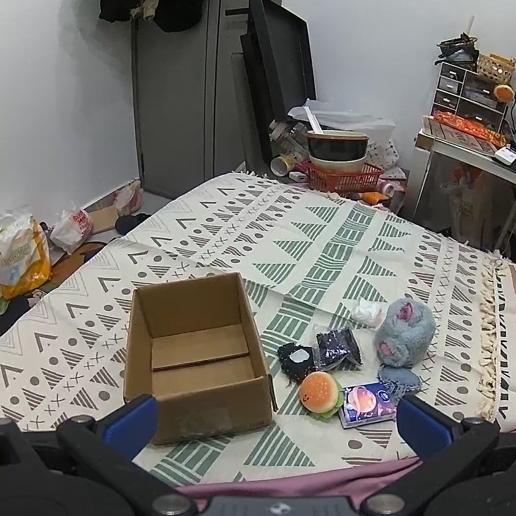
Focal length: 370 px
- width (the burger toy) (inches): 2.0
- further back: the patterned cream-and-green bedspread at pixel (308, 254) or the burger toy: patterned cream-and-green bedspread
